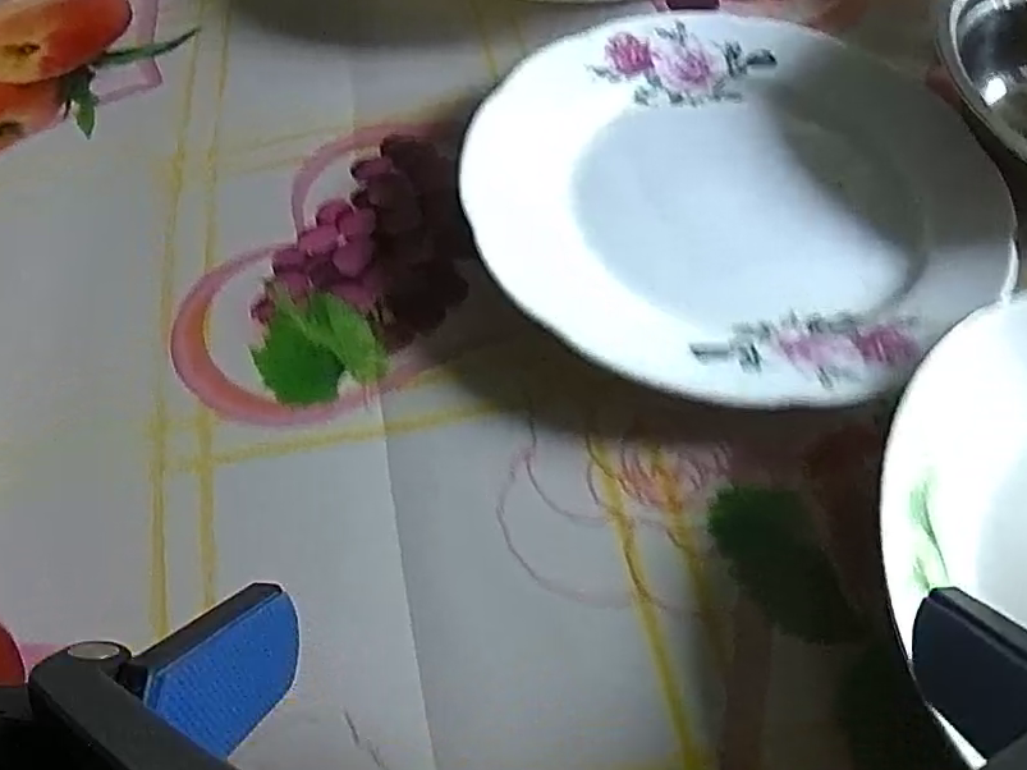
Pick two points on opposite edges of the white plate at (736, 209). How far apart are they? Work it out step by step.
Physical size ≈ 17.4 cm
Opposite edges: (461, 163), (1015, 256)
Apparent size = √((1015 − 461)² + (256 − 163)²) = 562 px
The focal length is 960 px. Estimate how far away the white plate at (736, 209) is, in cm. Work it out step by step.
Distance from the camera = focal length × physical size / apparent size = 960 × 17.4 / 562 = 29.7 cm
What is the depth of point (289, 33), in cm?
36.6
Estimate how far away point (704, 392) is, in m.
0.24
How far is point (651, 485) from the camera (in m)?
0.25
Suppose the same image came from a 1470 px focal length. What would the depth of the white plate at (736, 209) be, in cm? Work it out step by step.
Distance from the camera = focal length × physical size / apparent size = 1470 × 17.4 / 562 = 45.5 cm
